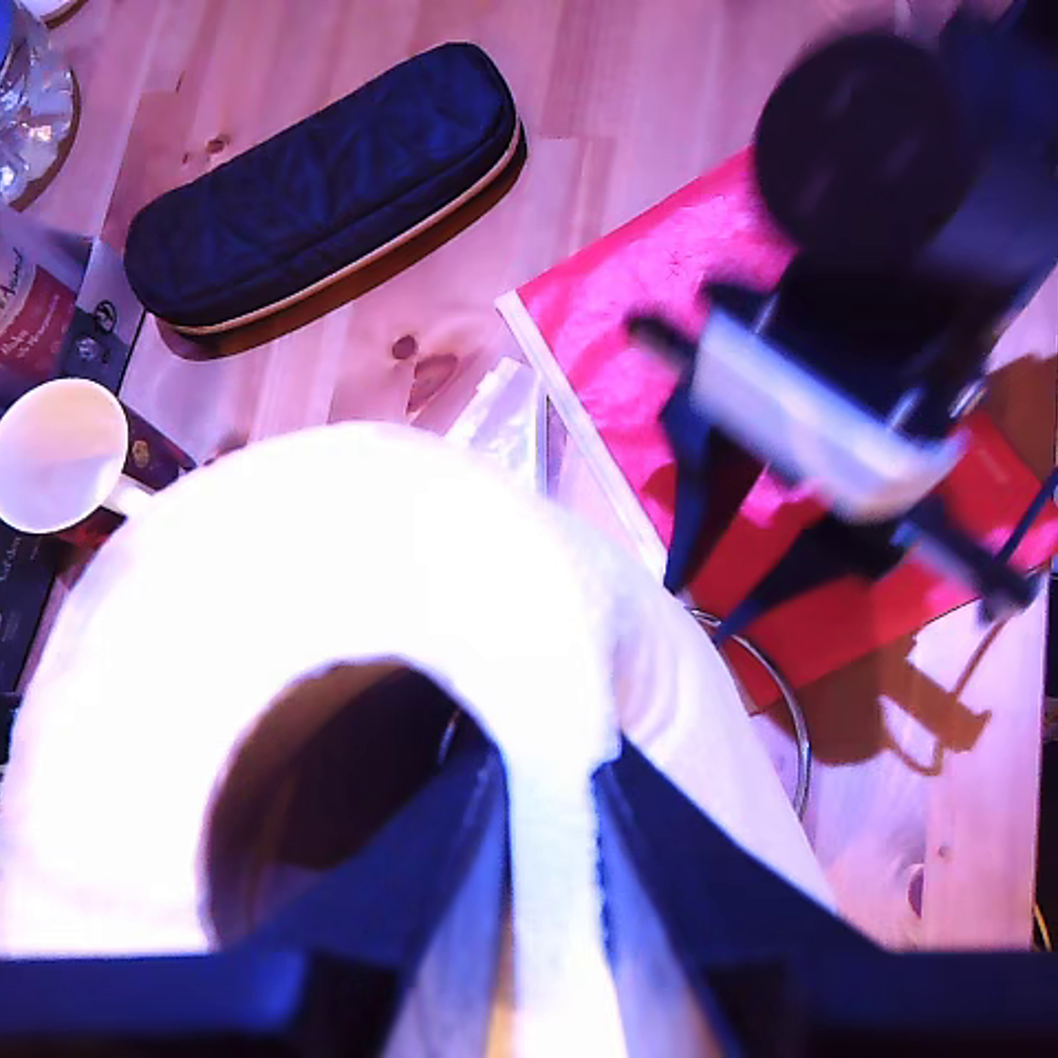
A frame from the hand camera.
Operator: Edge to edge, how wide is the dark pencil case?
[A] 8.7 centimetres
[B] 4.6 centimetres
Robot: A
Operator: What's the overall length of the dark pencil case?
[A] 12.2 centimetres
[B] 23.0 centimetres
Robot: B
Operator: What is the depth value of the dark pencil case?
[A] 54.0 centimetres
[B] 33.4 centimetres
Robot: A
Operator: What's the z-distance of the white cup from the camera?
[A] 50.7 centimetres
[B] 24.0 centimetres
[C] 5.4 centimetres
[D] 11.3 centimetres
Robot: A
